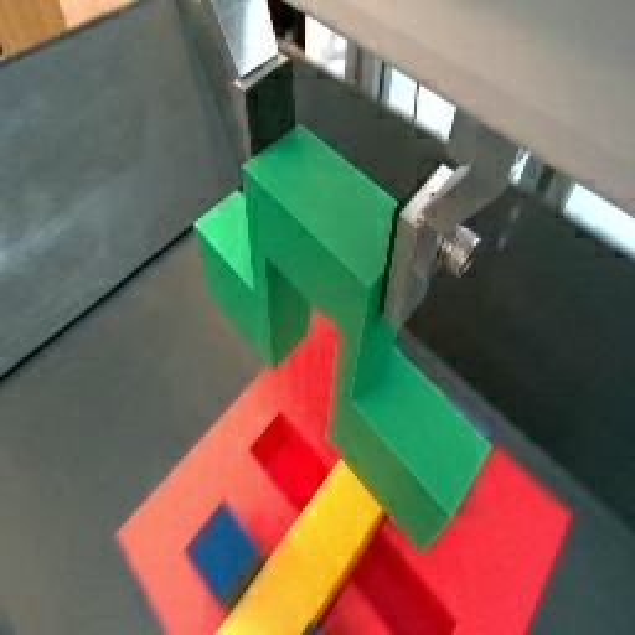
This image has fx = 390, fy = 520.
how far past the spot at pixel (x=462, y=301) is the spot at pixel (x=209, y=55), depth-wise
0.140 m
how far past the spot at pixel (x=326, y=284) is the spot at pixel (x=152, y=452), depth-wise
0.217 m
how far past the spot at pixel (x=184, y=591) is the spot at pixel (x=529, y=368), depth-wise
0.078 m
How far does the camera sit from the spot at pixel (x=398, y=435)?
0.162 m
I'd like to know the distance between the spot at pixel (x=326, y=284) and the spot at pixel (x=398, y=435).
0.059 m
